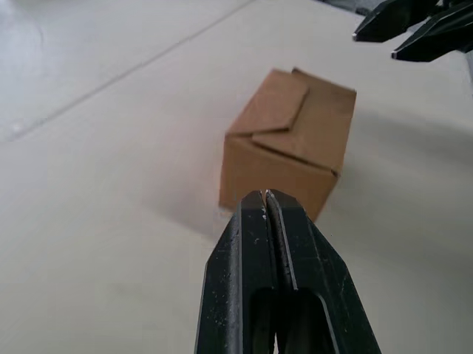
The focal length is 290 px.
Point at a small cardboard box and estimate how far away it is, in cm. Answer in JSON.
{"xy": [284, 145], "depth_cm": 16.7}
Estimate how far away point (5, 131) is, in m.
0.229
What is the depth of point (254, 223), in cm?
7.0
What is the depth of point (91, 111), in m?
0.262
